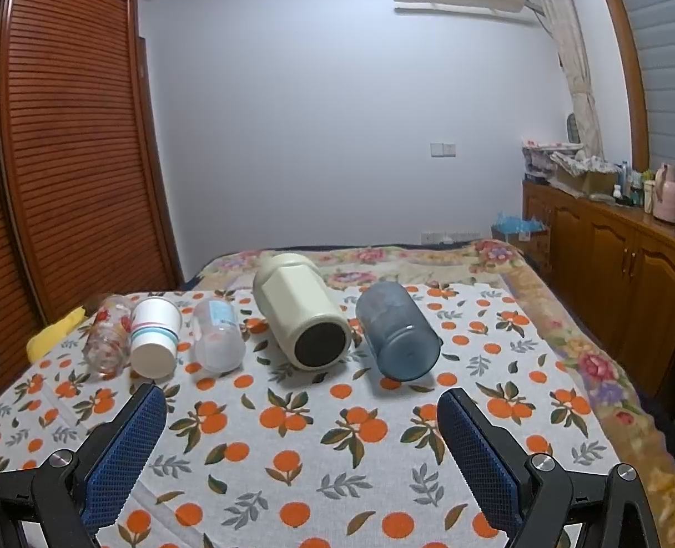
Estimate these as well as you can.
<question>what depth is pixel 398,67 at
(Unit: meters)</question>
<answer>1.951 m</answer>
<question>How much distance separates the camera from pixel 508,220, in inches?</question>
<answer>81.4 in</answer>
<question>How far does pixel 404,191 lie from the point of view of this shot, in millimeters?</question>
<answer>2278 mm</answer>
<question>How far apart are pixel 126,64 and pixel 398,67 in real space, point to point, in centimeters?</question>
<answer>164.4 cm</answer>
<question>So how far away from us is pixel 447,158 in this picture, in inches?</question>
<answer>85.5 in</answer>
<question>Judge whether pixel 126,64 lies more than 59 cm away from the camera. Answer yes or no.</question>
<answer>yes</answer>
